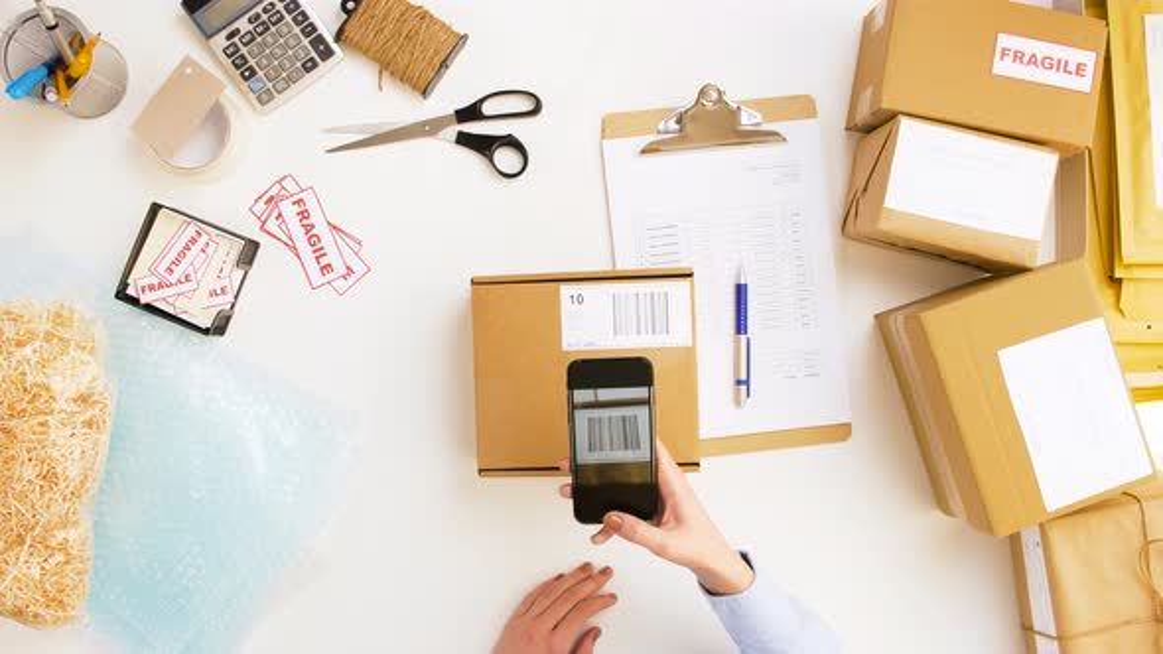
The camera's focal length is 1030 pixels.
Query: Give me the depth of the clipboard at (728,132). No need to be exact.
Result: Its depth is about 38 inches.
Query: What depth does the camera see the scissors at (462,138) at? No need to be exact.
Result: Somewhere near 38 inches.
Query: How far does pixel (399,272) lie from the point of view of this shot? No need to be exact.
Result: It's 38 inches away.
